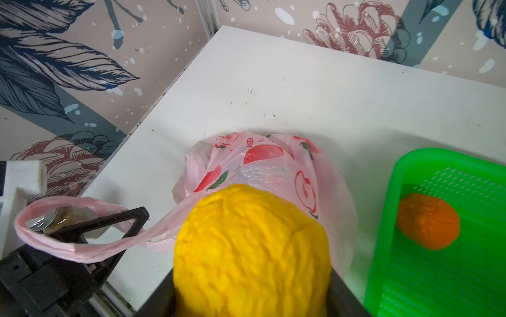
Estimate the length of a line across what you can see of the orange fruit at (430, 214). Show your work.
Physical span ≈ 6.6 cm
Edges: (415, 241), (440, 199)
Apparent span = √((440 − 415)² + (241 − 199)²) = 49 px
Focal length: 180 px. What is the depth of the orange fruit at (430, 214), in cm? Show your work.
Distance = focal length × physical span / apparent span = 180 × 6.6 / 49 = 24.2 cm
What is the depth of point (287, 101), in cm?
44.8
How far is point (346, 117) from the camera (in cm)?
40.7
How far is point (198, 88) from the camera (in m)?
0.510
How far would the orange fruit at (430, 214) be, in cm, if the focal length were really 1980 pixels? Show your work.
Distance = focal length × physical span / apparent span = 1980 × 6.6 / 49 = 266.7 cm
